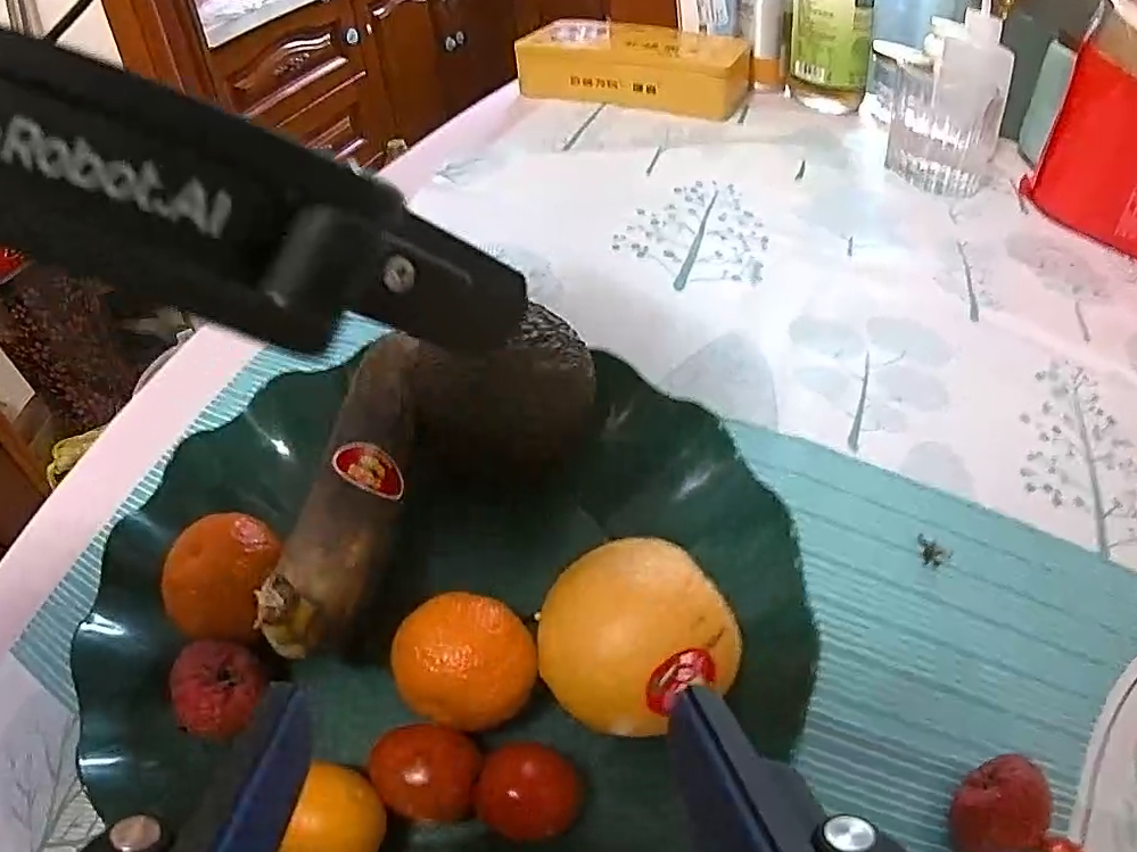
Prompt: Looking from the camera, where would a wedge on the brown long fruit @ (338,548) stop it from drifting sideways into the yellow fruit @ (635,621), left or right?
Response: Right

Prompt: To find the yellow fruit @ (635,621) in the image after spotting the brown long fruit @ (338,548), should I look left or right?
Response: Right

